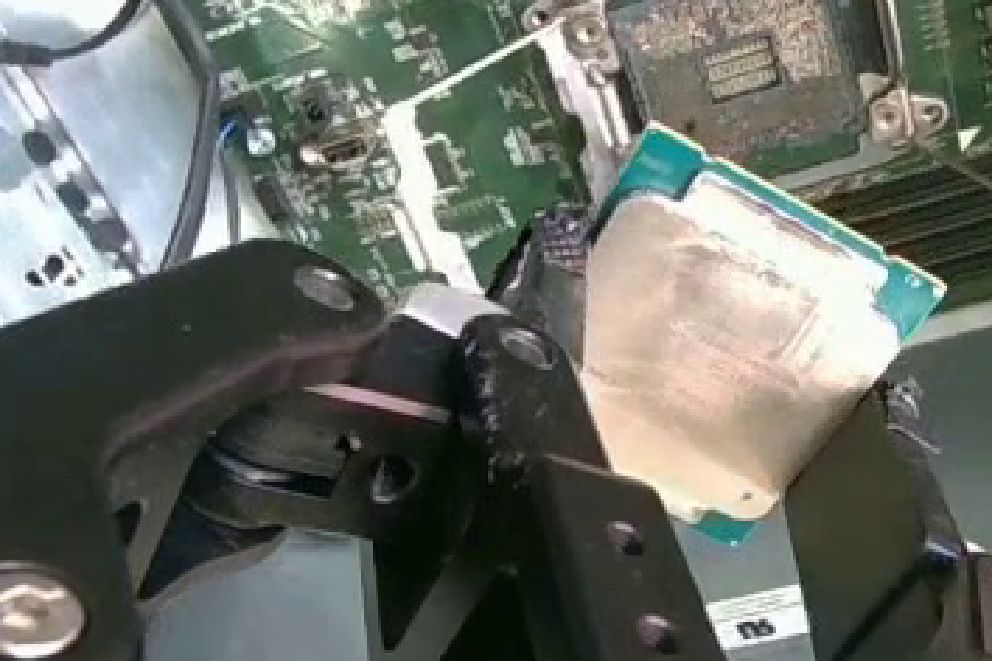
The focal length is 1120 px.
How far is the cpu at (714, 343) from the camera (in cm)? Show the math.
Actual span ≈ 4.1 cm
Endpoints: (583, 268), (843, 417)
Span in the image = sqrt((843 - 583)^2 + (417 - 268)^2) = 300 px
Depth = focal length * actual span / span in the image = 1120 * 4.1 / 300 = 15.3 cm
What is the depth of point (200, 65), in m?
0.287
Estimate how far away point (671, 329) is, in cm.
14.4
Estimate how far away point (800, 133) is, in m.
0.305
